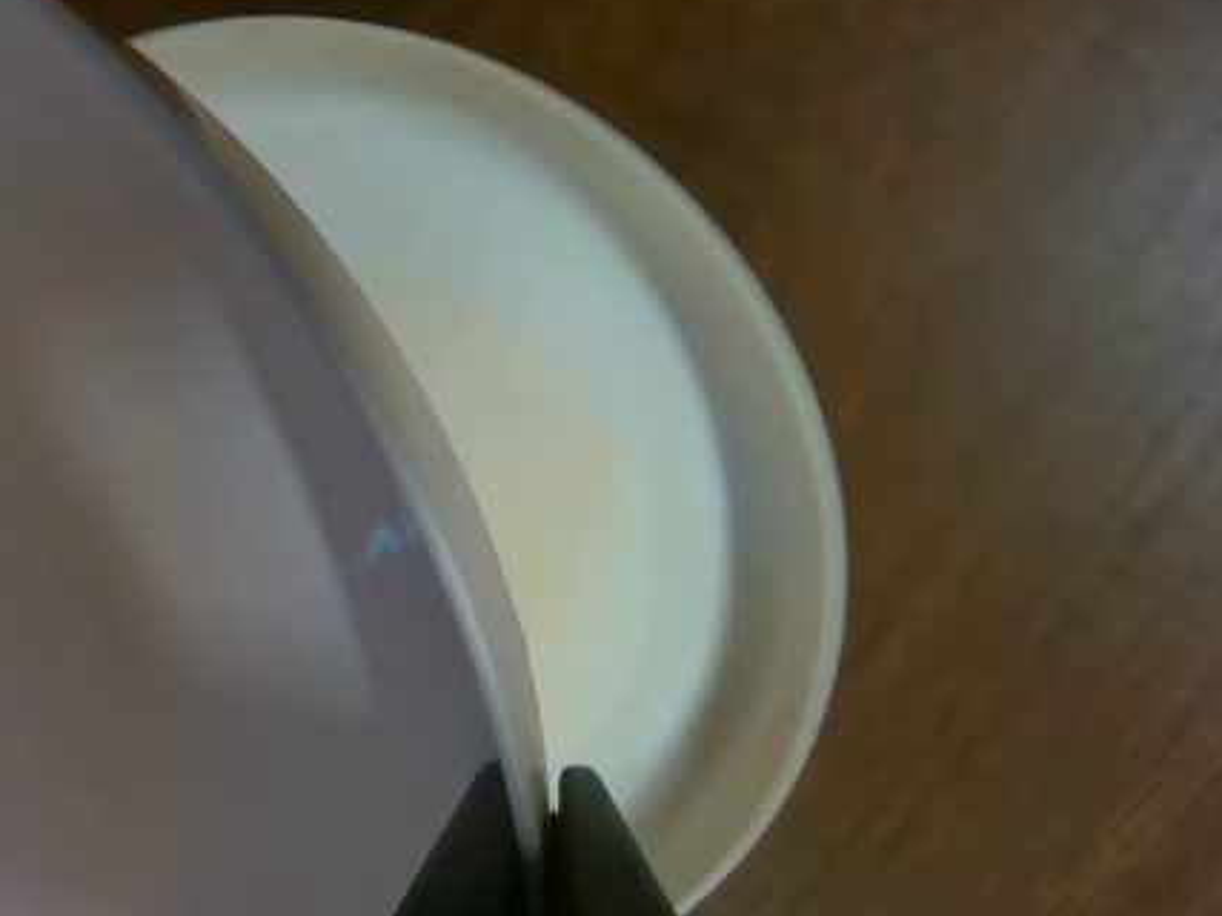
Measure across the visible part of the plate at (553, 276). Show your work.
Physical size ≈ 16.4 cm
Edges: (368, 28), (797, 771)
Size in the image = √((797 − 368)² + (771 − 28)²) = 858 px
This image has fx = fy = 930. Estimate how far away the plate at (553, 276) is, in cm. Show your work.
Depth = focal length × physical size / size in the image = 930 × 16.4 / 858 = 17.8 cm
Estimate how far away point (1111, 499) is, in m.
0.16
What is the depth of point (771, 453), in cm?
17.5
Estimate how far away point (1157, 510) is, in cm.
16.1
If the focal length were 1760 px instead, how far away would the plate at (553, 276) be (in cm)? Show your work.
Depth = focal length × physical size / size in the image = 1760 × 16.4 / 858 = 33.6 cm
